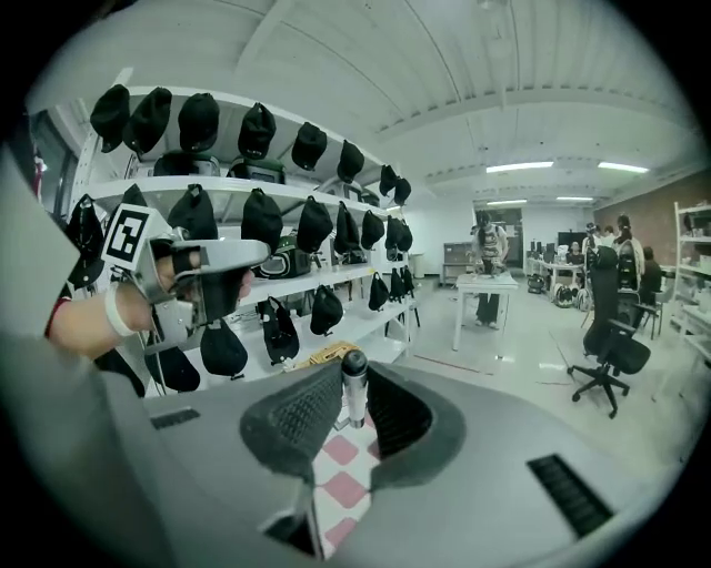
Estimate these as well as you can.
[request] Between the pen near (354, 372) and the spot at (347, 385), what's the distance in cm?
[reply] 1.3 cm
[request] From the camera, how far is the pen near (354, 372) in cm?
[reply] 10.0 cm
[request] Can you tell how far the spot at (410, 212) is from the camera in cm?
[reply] 464.7 cm
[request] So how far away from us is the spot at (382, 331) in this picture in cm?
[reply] 208.8 cm
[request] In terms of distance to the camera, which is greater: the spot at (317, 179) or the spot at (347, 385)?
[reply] the spot at (317, 179)
